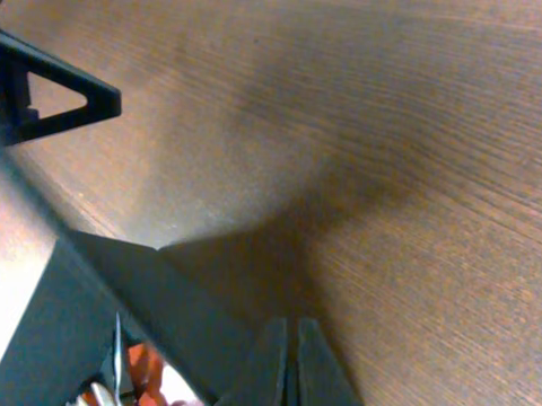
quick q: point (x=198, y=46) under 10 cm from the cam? No
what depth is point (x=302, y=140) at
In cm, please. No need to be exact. Point (x=302, y=140) sits about 25 cm away.
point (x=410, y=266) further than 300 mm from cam No
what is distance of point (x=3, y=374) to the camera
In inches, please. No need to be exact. 10 in.
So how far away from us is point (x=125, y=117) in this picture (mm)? I'd estimate 377 mm.
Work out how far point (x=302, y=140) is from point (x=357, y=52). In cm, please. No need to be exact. I'd say 7 cm.
